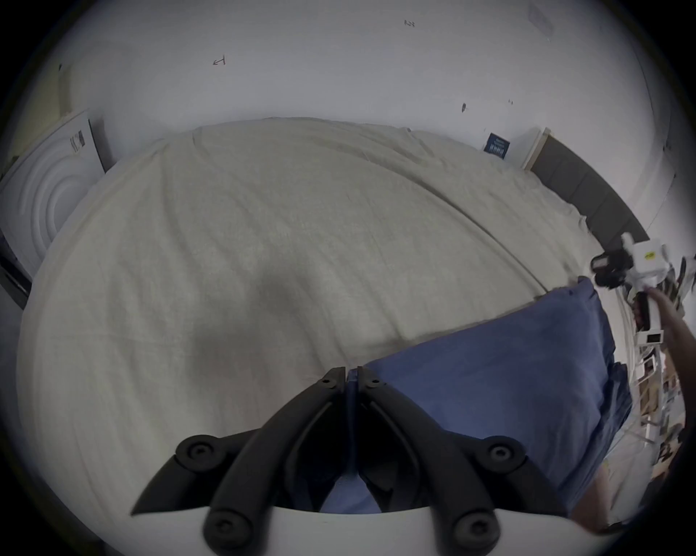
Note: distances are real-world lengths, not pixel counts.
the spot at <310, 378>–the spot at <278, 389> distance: 0.9 in
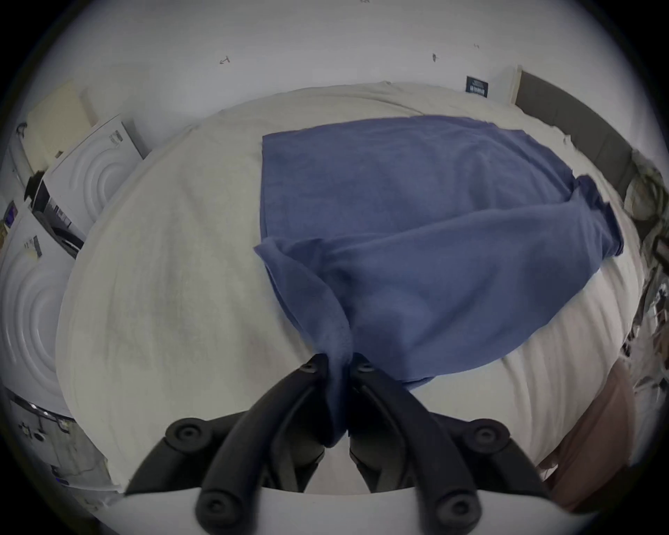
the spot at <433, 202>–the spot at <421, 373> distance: 5.8 in
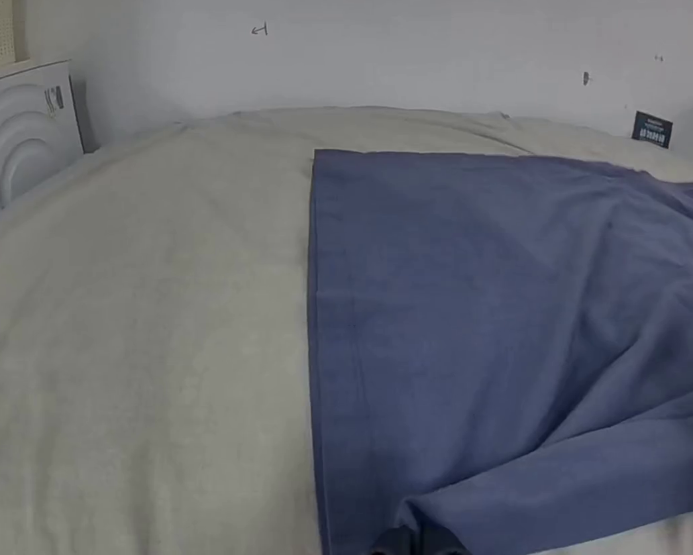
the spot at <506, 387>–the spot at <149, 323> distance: 8.0 in
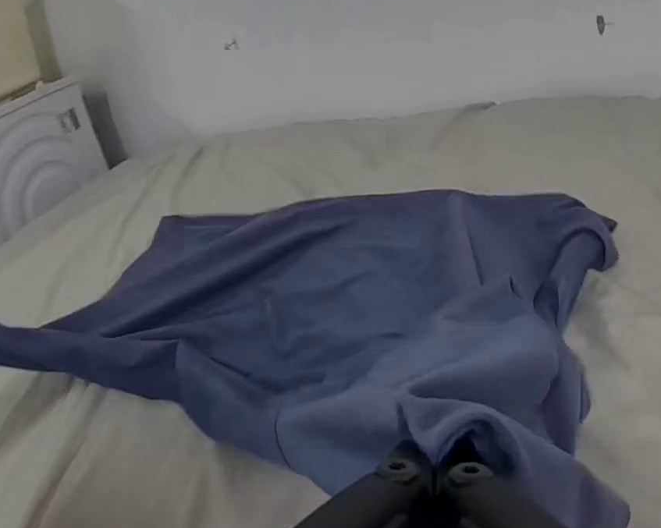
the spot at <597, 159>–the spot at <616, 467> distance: 18.7 in
